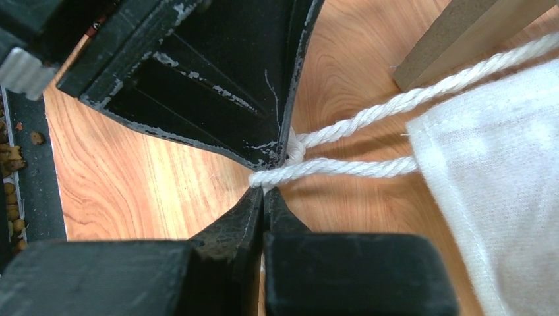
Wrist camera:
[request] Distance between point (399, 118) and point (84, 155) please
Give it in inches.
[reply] roughly 7.1 inches
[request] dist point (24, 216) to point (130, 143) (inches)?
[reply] Roughly 3.4 inches in a straight line.
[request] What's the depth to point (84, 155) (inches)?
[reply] I'd say 6.3 inches.
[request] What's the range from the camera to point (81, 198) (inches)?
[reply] About 6.1 inches from the camera.
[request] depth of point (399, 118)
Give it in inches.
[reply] Depth: 6.3 inches.
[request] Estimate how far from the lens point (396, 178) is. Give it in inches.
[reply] Around 6.1 inches.
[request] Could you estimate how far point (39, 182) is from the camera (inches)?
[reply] Point (39, 182) sits about 6.9 inches away.
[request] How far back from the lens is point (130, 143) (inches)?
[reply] Maybe 6.3 inches.
